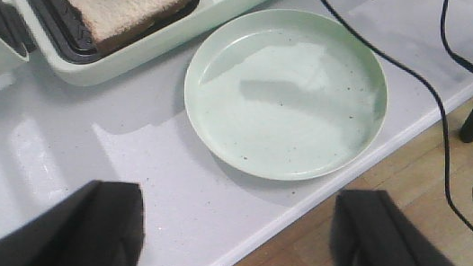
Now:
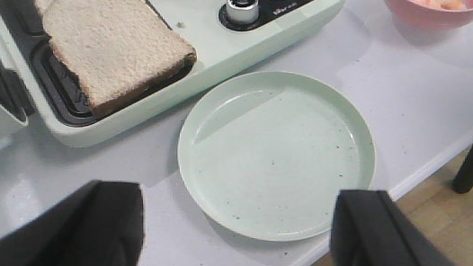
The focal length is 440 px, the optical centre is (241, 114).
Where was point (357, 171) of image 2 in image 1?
[368, 113]
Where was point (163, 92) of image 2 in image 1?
[168, 29]
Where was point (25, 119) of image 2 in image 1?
[26, 55]
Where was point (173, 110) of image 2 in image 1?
[180, 49]
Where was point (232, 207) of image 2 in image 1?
[239, 147]
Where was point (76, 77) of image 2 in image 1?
[79, 12]
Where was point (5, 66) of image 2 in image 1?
[3, 1]
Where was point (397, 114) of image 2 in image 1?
[411, 55]
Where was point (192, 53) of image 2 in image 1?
out of view
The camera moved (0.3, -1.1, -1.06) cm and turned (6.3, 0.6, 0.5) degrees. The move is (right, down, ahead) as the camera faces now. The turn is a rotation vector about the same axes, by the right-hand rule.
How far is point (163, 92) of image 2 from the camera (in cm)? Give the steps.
In image 1: (168, 29)
Lens distortion: small
Corrected for the turn = (168, 29) rotated by (-6.3, -0.6, -0.5) degrees = (164, 79)
Disparity in y = 79 - 92 = -13 px
Pixels from centre = 79 - 114 = -35 px
Depth = (focal length · move down - pixels from centre · move ahead) / disparity = (440 · (-1.1) - (-35) · (-1.06)) / (-13) = (-484 - 37.1) / (-13) = -521.1 / (-13) = 40.1 cm
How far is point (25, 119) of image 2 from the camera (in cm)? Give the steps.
In image 1: (26, 55)
Lens distortion: small
Corrected for the turn = (26, 55) rotated by (-6.3, -0.6, -0.5) degrees = (22, 105)
Disparity in y = 105 - 119 = -14 px
Pixels from centre = 105 - 114 = -9 px
Depth = (focal length · move down - pixels from centre · move ahead) / disparity = (440 · (-1.1) - (-9) · (-1.06)) / (-14) = (-484 - 9.54) / (-14) = -493.54 / (-14) = 35.3 cm
